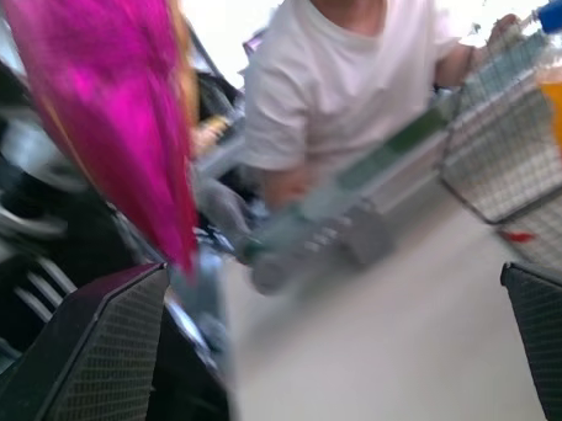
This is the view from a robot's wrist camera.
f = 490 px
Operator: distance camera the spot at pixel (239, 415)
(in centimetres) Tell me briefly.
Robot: From the lens, the spot at pixel (239, 415) is about 41.8 cm away.
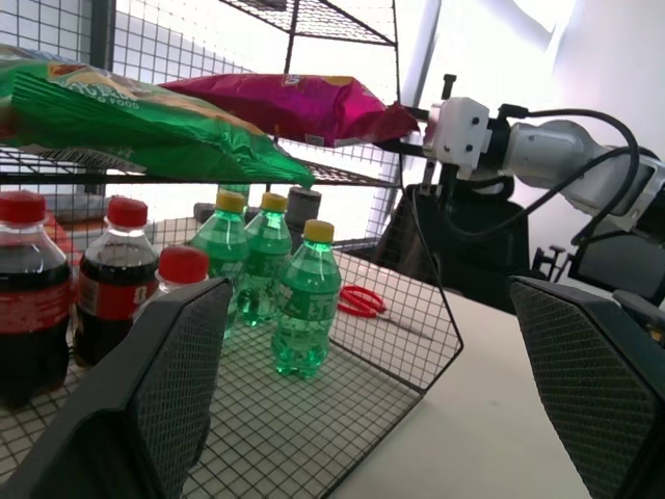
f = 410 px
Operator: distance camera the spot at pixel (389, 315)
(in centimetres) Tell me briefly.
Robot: From the lens, the spot at pixel (389, 315) is about 61.0 cm away.
